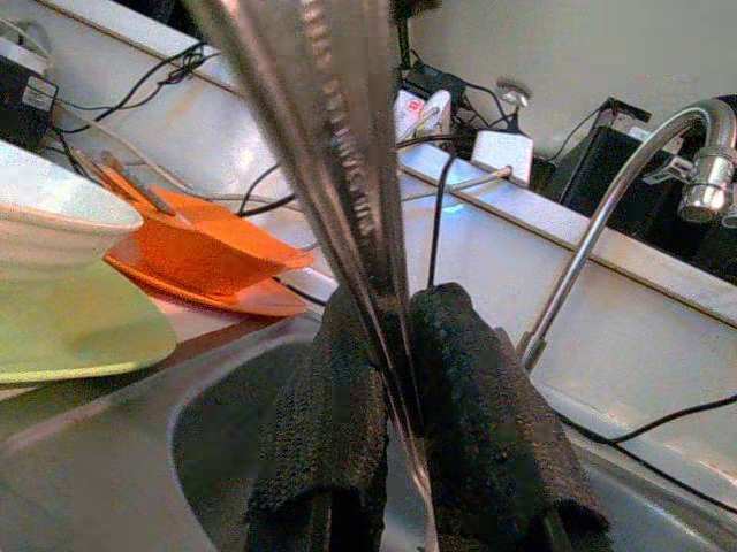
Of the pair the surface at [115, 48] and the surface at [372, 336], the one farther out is the surface at [115, 48].
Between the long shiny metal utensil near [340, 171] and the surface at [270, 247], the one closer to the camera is the long shiny metal utensil near [340, 171].
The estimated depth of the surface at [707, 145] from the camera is 12.8 inches.
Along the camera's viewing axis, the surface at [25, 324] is 7.5 inches out.
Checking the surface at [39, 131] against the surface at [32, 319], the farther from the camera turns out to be the surface at [39, 131].
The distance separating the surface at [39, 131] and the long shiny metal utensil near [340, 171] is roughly 26.9 inches.
